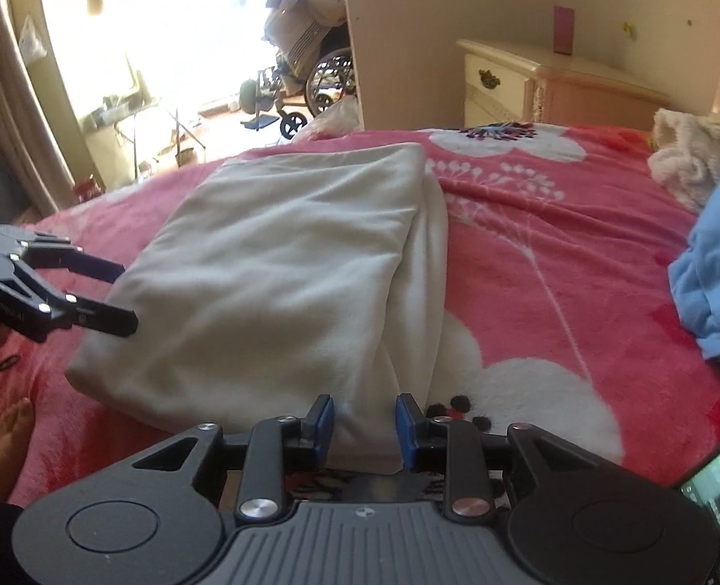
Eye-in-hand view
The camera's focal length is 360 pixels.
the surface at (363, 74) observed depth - 1.187 m.
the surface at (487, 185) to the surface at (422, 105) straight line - 1.112 m.
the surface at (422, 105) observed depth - 1.252 m.
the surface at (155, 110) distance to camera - 1.931 m.
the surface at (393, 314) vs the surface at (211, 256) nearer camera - The surface at (393, 314).
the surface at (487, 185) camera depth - 0.333 m.
